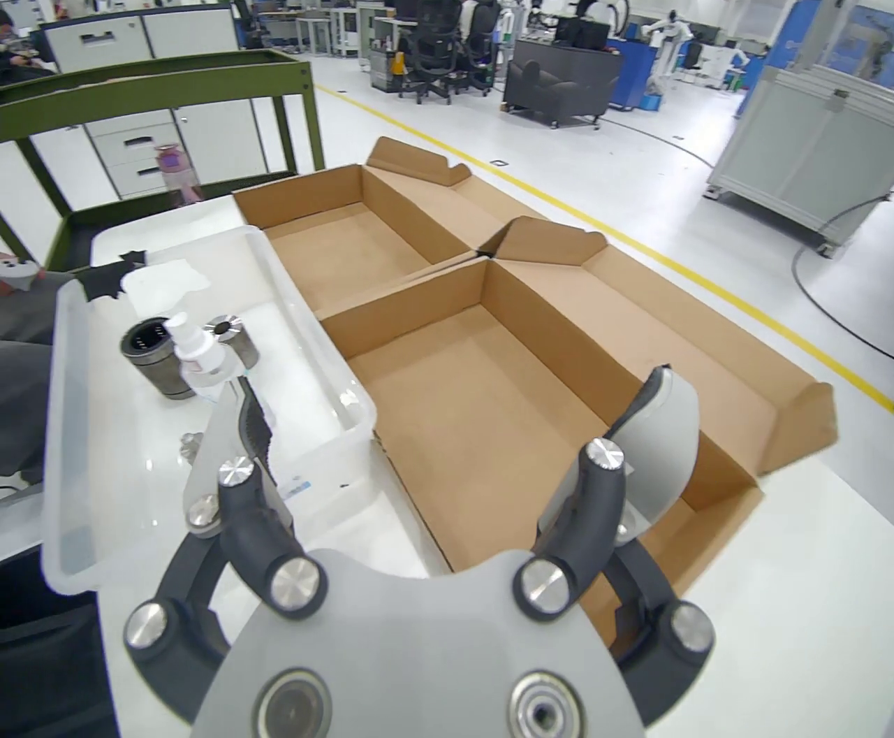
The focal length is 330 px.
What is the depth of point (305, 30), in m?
4.912
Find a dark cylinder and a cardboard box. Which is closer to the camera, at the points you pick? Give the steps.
Dark cylinder: pixel (144, 354), depth ≈ 28.3 cm
Cardboard box: pixel (489, 367), depth ≈ 36.8 cm
Compare the depths: 28.3 < 36.8
Closer: dark cylinder
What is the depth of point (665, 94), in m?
4.301
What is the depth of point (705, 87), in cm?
438.5
